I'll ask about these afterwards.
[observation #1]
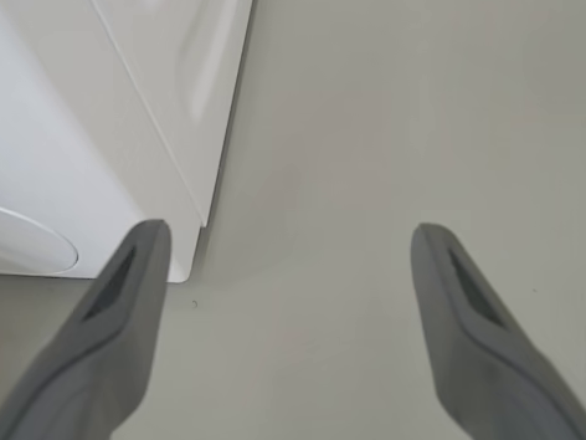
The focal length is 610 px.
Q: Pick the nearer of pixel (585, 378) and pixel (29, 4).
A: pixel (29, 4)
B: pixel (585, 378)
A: A: pixel (29, 4)
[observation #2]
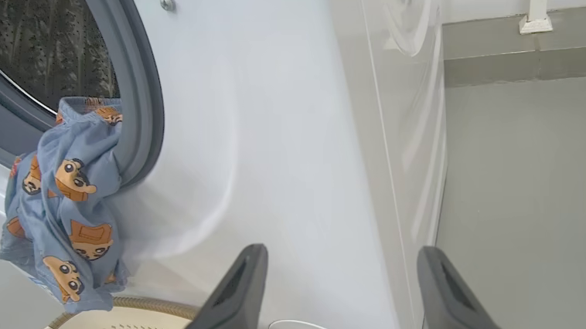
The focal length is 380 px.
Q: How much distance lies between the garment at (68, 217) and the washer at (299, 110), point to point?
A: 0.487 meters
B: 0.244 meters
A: B: 0.244 meters
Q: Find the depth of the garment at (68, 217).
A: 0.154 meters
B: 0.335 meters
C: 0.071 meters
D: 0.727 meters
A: B: 0.335 meters
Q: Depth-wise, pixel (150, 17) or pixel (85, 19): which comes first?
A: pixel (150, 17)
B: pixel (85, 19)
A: A: pixel (150, 17)
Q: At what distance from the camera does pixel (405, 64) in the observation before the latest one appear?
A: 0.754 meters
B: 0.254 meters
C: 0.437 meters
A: C: 0.437 meters
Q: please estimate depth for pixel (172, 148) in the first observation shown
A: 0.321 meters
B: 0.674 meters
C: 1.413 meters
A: A: 0.321 meters
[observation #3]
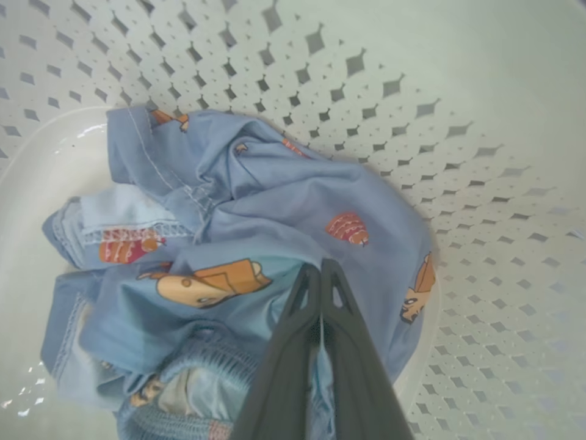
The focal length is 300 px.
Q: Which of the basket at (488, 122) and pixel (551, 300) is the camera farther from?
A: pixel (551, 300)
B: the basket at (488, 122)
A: A: pixel (551, 300)
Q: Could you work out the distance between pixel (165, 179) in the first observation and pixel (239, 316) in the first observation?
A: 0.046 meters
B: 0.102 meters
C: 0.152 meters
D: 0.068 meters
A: B: 0.102 meters
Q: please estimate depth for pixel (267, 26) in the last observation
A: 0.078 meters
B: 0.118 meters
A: A: 0.078 meters
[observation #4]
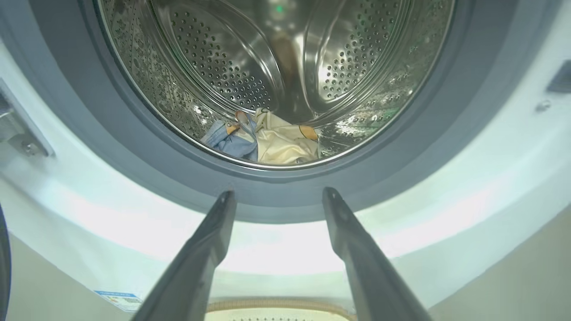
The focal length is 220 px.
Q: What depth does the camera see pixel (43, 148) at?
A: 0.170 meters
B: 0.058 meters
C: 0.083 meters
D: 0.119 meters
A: A: 0.170 meters
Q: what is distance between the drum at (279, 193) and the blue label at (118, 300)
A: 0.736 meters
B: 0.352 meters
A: B: 0.352 meters
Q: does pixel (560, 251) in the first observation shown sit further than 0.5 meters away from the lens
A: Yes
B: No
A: B: No
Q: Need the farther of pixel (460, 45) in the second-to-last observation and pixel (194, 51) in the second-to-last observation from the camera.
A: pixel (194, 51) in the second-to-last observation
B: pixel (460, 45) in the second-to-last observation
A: A: pixel (194, 51) in the second-to-last observation
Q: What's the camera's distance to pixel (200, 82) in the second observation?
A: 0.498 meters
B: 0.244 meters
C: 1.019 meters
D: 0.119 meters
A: B: 0.244 meters
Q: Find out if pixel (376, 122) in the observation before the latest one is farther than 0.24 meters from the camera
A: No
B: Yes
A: A: No
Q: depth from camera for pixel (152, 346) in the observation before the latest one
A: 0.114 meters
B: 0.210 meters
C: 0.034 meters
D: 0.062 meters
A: A: 0.114 meters
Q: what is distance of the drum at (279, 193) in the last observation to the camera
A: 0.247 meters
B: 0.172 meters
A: A: 0.247 meters
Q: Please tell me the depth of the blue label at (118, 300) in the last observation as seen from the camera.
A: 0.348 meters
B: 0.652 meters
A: A: 0.348 meters
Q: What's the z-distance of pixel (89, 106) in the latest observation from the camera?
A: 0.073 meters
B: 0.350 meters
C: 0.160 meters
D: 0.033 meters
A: C: 0.160 meters
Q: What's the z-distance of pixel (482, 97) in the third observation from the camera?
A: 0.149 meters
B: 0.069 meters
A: B: 0.069 meters
